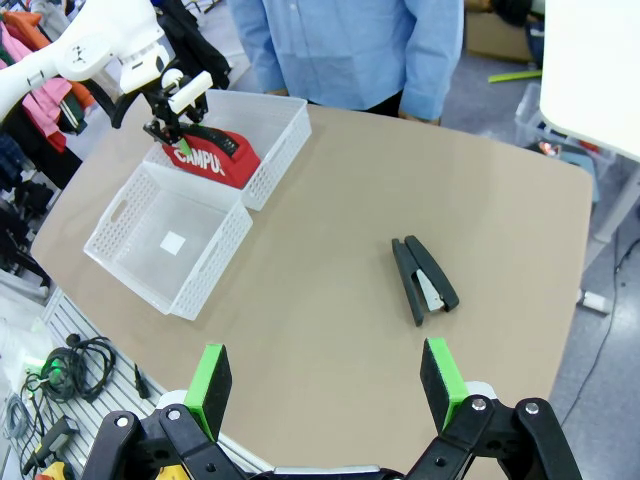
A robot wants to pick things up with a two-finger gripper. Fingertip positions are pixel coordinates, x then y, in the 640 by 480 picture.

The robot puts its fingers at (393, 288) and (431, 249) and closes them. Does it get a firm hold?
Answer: Yes

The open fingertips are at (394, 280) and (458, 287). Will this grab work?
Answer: Yes

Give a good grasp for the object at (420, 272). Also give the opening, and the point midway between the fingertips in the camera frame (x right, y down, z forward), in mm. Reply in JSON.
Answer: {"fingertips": [[396, 288], [449, 271]], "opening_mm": 75, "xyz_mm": [138, 45, 474]}

